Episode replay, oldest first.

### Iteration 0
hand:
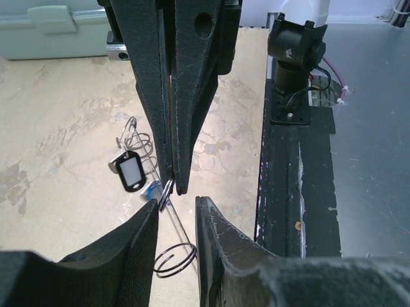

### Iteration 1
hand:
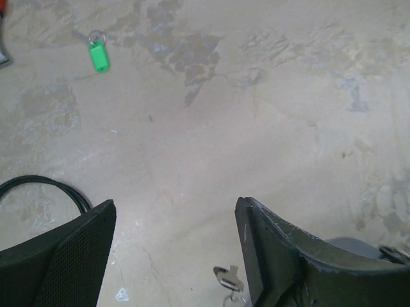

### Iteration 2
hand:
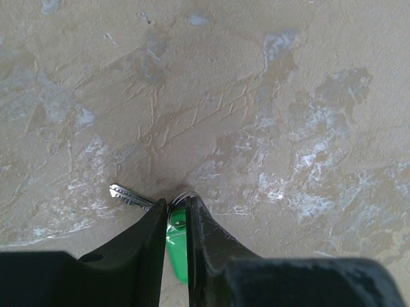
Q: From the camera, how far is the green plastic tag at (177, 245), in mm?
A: 156 mm
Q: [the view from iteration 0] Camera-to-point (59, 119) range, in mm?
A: 554 mm
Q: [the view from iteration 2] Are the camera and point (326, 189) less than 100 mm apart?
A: no
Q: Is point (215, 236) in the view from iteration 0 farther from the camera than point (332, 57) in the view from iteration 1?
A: no
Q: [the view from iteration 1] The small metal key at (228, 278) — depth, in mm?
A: 353 mm
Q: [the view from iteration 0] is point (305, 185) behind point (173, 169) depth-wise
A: yes
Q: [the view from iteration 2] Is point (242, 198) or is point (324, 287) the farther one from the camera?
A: point (242, 198)
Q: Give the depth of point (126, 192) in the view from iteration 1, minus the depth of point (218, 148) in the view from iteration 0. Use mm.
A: -124 mm
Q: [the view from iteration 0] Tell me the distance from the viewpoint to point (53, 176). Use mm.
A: 469 mm
